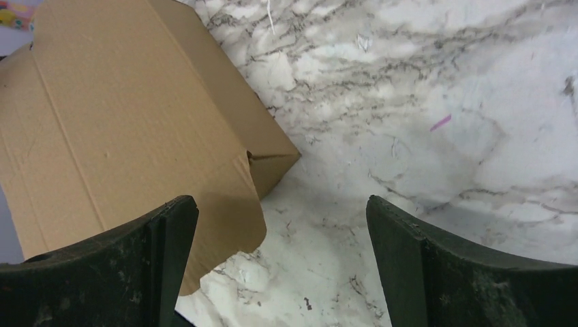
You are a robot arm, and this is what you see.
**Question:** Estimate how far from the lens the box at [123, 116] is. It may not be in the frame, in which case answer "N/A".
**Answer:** Roughly 18.9 centimeters

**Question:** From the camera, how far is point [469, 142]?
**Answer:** Roughly 14.6 centimeters

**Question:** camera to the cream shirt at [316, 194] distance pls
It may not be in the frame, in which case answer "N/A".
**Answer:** N/A

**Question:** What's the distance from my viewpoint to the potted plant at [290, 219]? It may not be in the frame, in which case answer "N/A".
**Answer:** N/A

